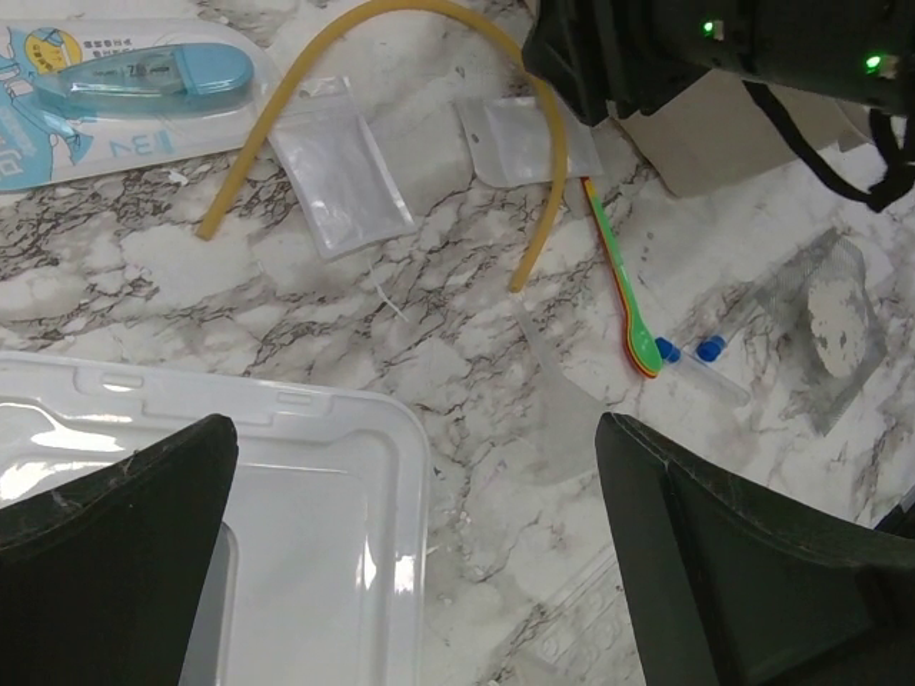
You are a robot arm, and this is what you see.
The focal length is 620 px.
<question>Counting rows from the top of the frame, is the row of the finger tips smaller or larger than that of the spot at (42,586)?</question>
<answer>smaller</answer>
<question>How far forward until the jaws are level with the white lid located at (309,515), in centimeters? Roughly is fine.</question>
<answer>4</answer>
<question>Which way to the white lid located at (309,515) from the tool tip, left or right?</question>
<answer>left</answer>
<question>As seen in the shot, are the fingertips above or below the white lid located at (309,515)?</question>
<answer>above</answer>
